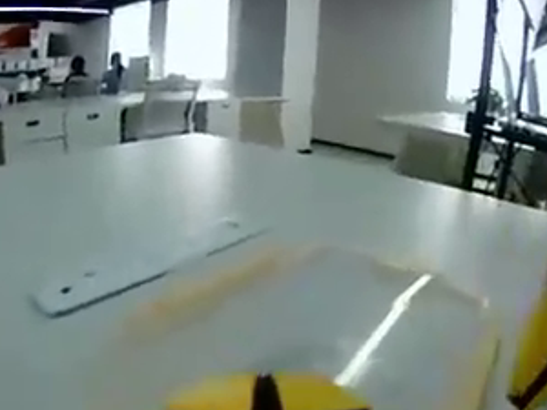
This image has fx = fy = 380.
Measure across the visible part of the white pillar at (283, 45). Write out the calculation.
Real size ≈ 100.4 cm
Edges: (237, 43), (316, 48)
Apparent size = √((316 − 237)² + (48 − 43)²) = 79 px
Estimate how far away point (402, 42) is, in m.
4.68
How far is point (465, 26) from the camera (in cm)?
412.0
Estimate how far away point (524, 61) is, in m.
1.31
